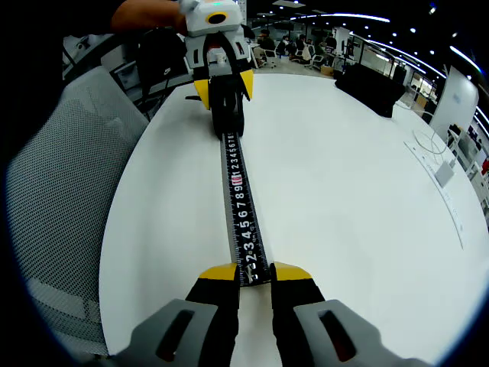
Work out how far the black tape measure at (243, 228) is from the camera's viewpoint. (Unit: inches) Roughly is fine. around 5 inches
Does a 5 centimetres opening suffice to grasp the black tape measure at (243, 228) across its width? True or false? true
